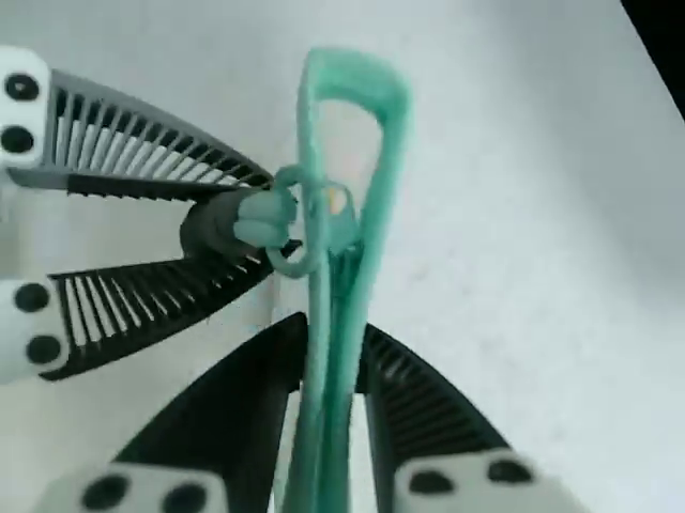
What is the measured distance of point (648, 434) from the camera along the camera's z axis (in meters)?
0.348

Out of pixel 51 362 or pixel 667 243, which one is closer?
pixel 51 362

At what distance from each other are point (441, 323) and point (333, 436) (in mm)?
218

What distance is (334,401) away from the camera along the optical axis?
115 millimetres

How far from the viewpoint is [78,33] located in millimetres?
289

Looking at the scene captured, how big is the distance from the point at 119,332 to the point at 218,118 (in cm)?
22.4

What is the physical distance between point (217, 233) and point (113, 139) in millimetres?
31

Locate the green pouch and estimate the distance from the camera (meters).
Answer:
[369, 128], 0.322 meters

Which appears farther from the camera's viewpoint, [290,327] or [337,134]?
[337,134]

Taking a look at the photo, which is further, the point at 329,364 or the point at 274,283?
the point at 274,283

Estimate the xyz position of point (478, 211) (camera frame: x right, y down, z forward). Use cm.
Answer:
(8.7, -3.2, 33.5)

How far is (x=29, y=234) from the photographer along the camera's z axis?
271mm

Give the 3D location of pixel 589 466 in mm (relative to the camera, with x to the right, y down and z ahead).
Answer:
(164, 146, 336)

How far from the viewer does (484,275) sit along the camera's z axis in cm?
33.2

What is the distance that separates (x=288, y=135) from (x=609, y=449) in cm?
31.0

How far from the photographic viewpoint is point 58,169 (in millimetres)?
96

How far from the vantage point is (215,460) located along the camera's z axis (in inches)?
3.15

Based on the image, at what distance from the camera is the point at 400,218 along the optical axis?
322 mm
